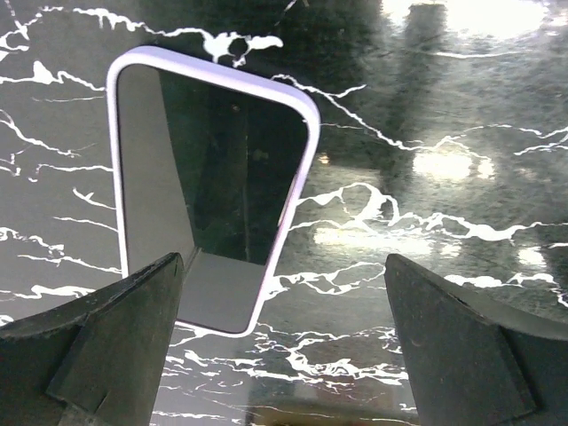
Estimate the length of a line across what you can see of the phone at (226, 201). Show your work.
True span ≈ 8.2 cm
Opposite edges: (112, 169), (291, 220)
Span in pixels = sqrt((291 - 112)^2 + (220 - 169)^2) = 186 px
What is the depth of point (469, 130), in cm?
12.7
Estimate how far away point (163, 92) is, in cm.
12.6
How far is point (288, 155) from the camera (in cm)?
13.6
